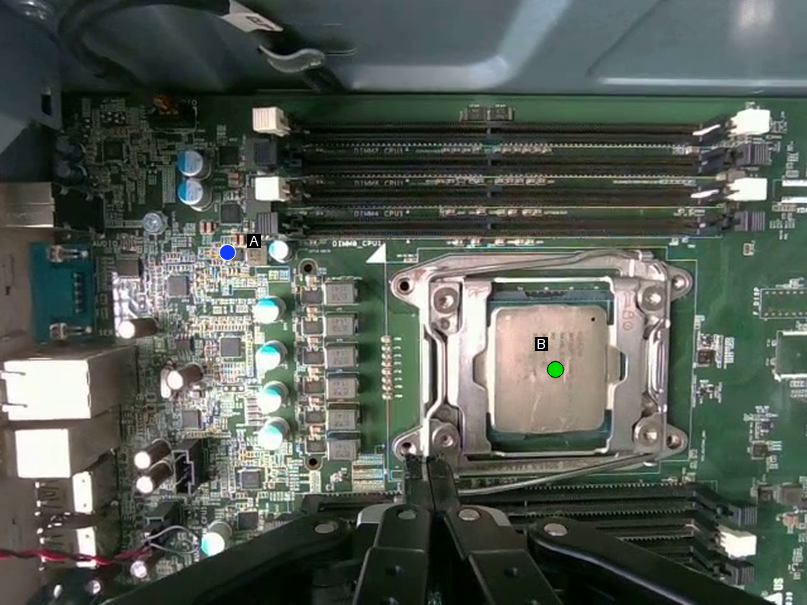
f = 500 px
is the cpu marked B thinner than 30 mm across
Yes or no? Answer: No
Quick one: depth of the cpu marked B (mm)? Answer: 166 mm
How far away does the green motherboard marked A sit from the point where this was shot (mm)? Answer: 166 mm
